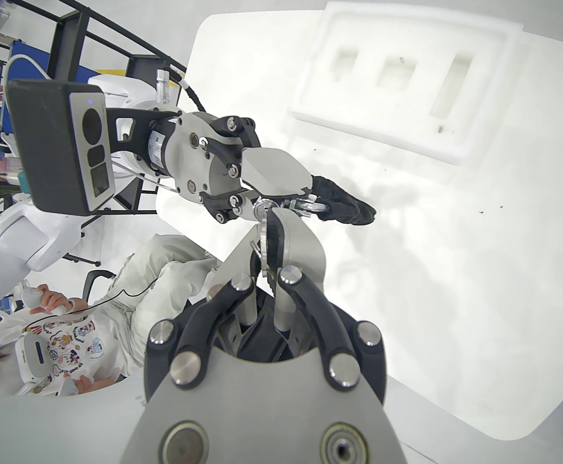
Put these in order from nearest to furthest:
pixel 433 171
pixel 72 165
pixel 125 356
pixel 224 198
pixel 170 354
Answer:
pixel 170 354 → pixel 72 165 → pixel 224 198 → pixel 433 171 → pixel 125 356

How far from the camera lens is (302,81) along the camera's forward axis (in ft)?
1.26

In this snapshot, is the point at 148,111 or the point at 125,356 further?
the point at 125,356

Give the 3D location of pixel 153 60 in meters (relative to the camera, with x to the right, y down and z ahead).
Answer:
(-0.572, -0.781, 0.949)

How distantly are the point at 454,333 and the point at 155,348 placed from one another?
447 mm

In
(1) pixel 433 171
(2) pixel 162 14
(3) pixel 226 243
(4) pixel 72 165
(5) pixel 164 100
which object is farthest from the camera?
(2) pixel 162 14

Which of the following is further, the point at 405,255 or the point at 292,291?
the point at 405,255

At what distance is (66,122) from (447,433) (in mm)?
1468

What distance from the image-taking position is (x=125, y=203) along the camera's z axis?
113.6 cm

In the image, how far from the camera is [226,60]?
0.51 metres

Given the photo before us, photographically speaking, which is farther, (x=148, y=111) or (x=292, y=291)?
(x=148, y=111)

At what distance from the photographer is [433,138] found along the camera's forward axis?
298mm

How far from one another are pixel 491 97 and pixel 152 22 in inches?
90.65

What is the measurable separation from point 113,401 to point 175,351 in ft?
1.34

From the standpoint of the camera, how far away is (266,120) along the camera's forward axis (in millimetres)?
465

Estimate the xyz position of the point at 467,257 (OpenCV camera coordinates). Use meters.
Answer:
(0.306, 0.053, 0.311)

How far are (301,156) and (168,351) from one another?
419mm

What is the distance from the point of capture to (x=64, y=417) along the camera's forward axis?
0.25 metres

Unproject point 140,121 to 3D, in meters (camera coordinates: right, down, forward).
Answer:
(-0.119, -0.091, 0.181)

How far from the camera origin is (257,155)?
141 millimetres

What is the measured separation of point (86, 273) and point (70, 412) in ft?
8.64

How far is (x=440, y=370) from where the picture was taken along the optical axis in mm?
332

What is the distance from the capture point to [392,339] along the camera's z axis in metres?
0.37
